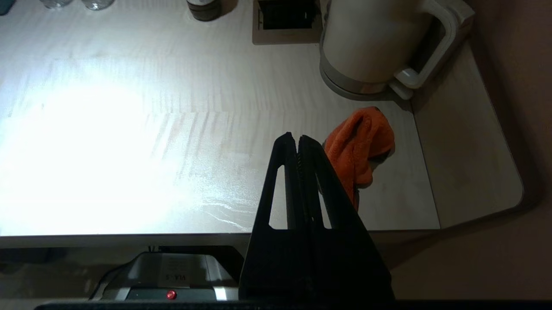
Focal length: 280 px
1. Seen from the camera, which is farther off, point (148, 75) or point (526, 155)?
Point (148, 75)
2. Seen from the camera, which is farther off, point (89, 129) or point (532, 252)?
Point (89, 129)
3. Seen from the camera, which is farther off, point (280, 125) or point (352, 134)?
Point (280, 125)
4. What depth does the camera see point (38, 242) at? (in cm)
40.5 centimetres
